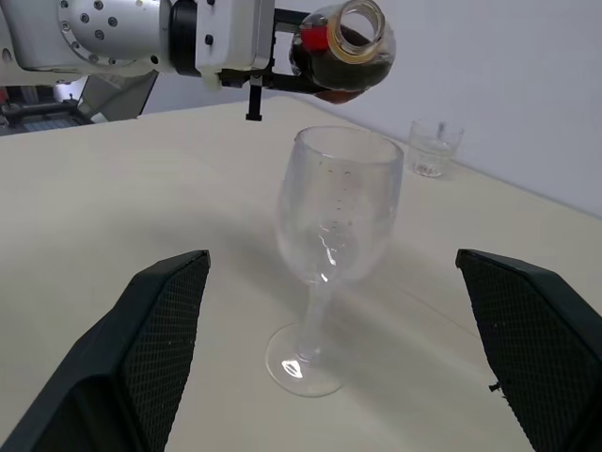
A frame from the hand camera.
Prompt: the spot at pixel [454, 182] or the dark brown drink near [338, 77] nearer to camera
Response: dark brown drink near [338, 77]

Prompt: Between the spot at pixel [245, 290] and the dark brown drink near [338, 77], what's the distance? Answer in millimeters. Leave out the unit.
Response: 217

Prompt: Measure the straight-line distance from the spot at pixel [122, 56] to the spot at pixel [366, 323]. Answer in millimeters. Leave out the unit.
Response: 290

Prompt: Which is nearer to the camera, would you say: the spot at pixel [571, 364] or the spot at pixel [366, 323]?
Response: spot at pixel [571, 364]

Prompt: Looking at this photo, would you say the spot at pixel [174, 359] is nearer to the camera than the spot at pixel [122, 56]? (Y/N)
Response: Y

